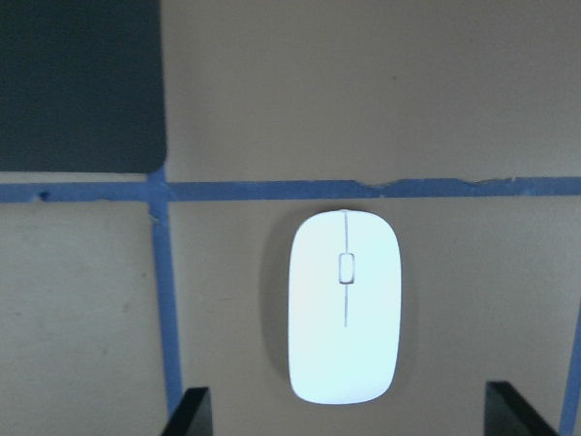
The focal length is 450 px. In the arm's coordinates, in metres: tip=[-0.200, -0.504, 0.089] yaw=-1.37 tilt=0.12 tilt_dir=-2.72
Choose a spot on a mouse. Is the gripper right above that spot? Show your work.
Mouse: pixel (345, 321)
Spot straight below the gripper: (332, 320)
Gap right in the picture ≈ 0.006 m
Gap up in the picture ≈ 0.000 m
Picture right, in the arm's axes = (cos(yaw), sin(yaw)) = (cos(-1.37), sin(-1.37)) = (0.199, -0.980)
Picture up, in the arm's axes = (-sin(yaw), cos(yaw)) = (0.980, 0.199)
Move = gap right · picture right + gap up · picture up = 0.006 · (0.199, -0.980) + 0.000 · (0.980, 0.199) = (0.001, -0.006) m
New position = tip + move = (-0.200, -0.504) + (0.001, -0.006) = (-0.199, -0.510) m
Distance to move = √(0.001² + (-0.006)²) = 0.006 m
Lined up (within 0.02 m)? 0.006 < 0.02, so yes
